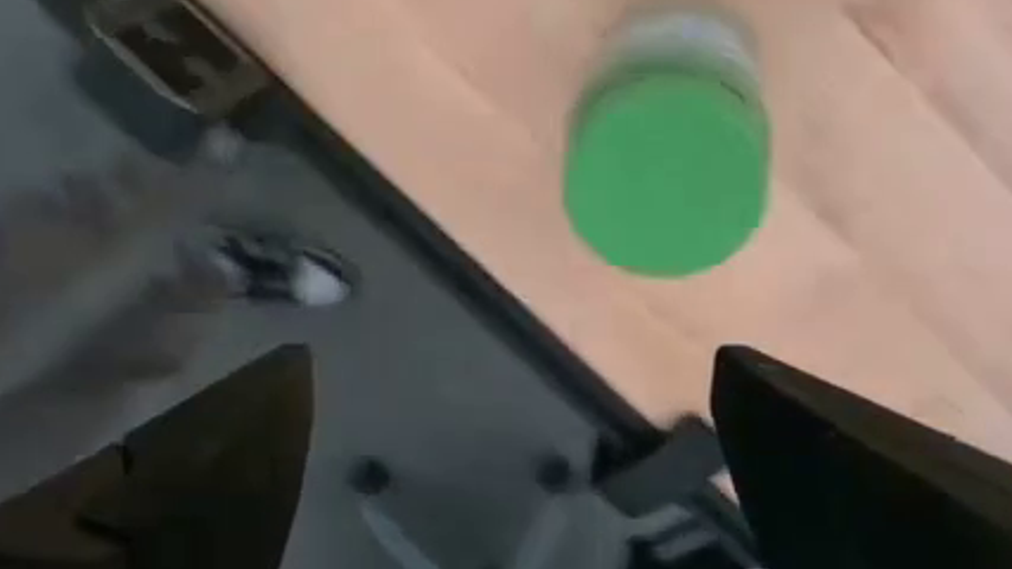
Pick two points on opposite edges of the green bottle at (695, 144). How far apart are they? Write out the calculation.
True size ≈ 4.2 cm
Edge pixels: (567, 138), (771, 149)
Apparent size = √((771 − 567)² + (149 − 138)²) = 204 px
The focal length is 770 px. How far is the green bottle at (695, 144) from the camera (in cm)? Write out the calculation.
Depth = focal length × true size / apparent size = 770 × 4.2 / 204 = 15.9 cm
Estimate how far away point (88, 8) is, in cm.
24.2
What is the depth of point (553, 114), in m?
0.263
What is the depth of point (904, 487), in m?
0.069
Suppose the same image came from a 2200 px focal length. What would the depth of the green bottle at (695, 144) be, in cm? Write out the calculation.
Depth = focal length × true size / apparent size = 2200 × 4.2 / 204 = 45.3 cm
